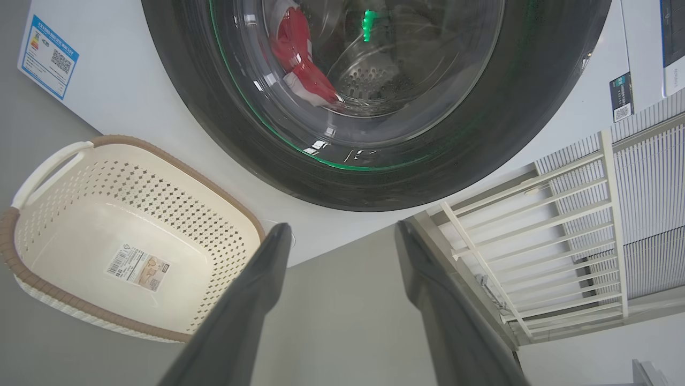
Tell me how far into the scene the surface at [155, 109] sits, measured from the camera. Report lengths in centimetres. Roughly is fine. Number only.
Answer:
40
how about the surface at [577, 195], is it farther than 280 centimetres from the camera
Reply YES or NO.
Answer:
NO
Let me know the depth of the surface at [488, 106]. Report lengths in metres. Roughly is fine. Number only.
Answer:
0.32
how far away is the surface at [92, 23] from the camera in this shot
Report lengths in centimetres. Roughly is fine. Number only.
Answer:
33
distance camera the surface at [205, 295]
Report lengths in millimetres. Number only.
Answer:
470
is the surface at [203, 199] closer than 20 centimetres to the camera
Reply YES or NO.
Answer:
NO
